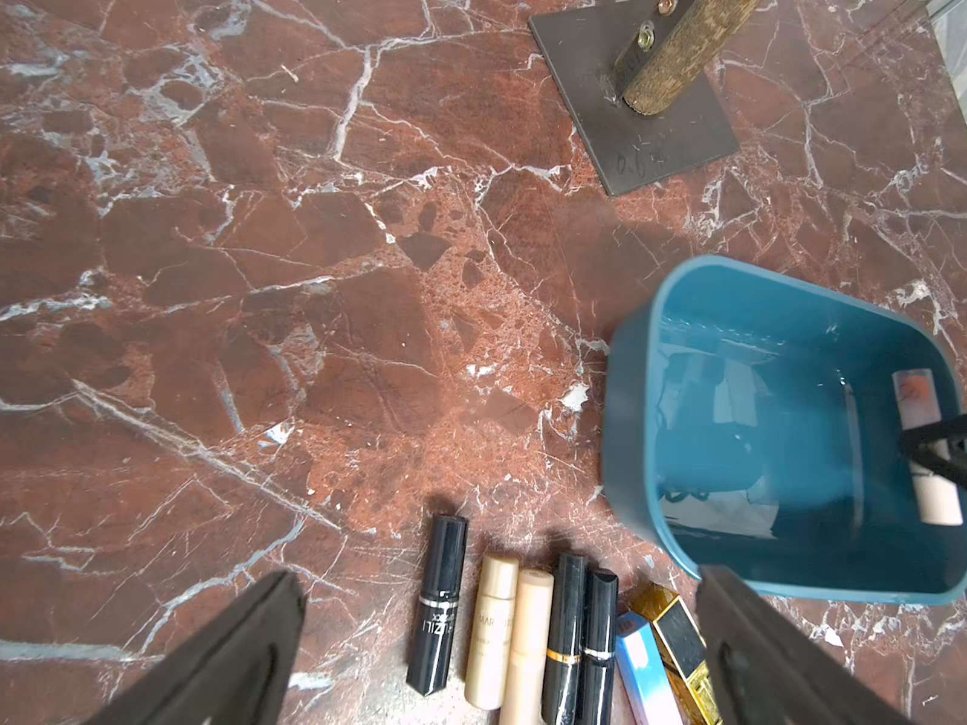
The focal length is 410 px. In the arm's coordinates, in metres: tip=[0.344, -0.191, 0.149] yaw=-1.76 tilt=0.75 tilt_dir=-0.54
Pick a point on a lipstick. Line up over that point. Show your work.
Lipstick: pixel (915, 400)
Spot straight below the gripper: (421, 516)
Error right in the picture ~ 0.314 m
Error up in the picture ~ 0.062 m
Picture right, in the arm's axes = (cos(yaw), sin(yaw)) = (cos(-1.76), sin(-1.76)) = (-0.188, -0.982)
Picture up, in the arm's axes = (-sin(yaw), cos(yaw)) = (0.982, -0.188)
Move = error right * picture right + error up * picture up = 0.314 * (-0.188, -0.982) + 0.062 * (0.982, -0.188) = (0.002, -0.320) m
New position = tip + move = (0.344, -0.191) + (0.002, -0.320) = (0.346, -0.511) m
Length of the move = sqrt(0.002**2 + (-0.320)**2) = 0.320 m
Lined up to begin with (within 0.02 m)? 0.320 >= 0.02, so no
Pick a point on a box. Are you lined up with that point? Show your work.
Box: pixel (766, 439)
Spot straight below the gripper: (421, 516)
Error right in the picture ~ 0.250 m
Error up in the picture ~ 0.041 m
Picture right, in the arm's axes = (cos(yaw), sin(yaw)) = (cos(-1.76), sin(-1.76)) = (-0.188, -0.982)
Picture up, in the arm's axes = (-sin(yaw), cos(yaw)) = (0.982, -0.188)
Move = error right * picture right + error up * picture up = 0.250 * (-0.188, -0.982) + 0.041 * (0.982, -0.188) = (-0.007, -0.253) m
New position = tip + move = (0.344, -0.191) + (-0.007, -0.253) = (0.337, -0.444) m
Length of the move = sqrt((-0.007)**2 + (-0.253)**2) = 0.253 m
Lined up (within 0.02 m)? 0.253 >= 0.02, so no
